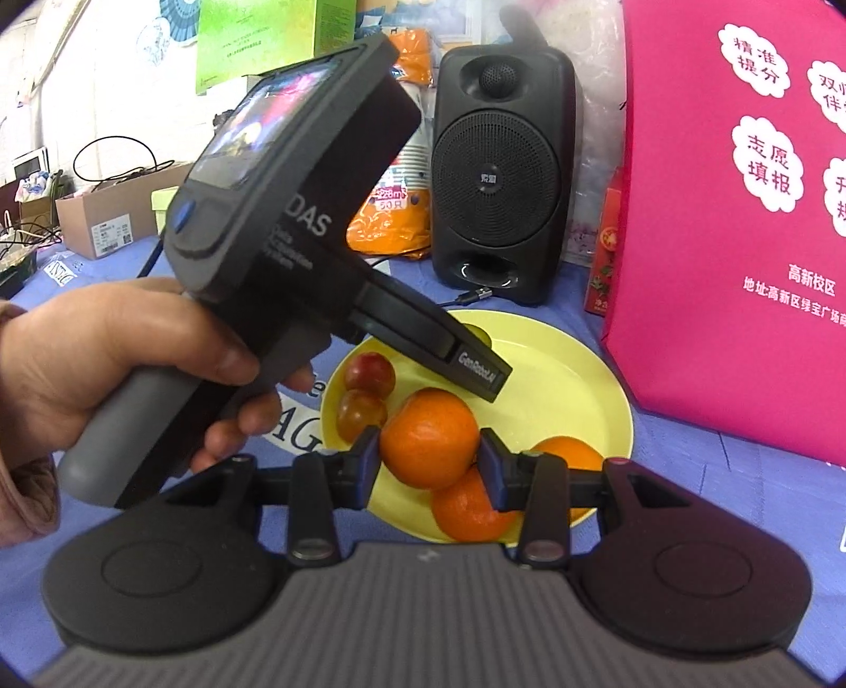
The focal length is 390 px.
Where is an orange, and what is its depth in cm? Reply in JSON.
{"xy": [430, 440], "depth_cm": 12.4}
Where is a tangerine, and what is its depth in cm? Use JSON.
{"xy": [577, 452], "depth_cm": 17.0}
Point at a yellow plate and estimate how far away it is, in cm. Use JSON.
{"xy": [559, 388], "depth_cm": 25.7}
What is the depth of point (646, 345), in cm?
21.4
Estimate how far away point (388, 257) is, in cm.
43.5
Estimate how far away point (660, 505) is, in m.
0.071
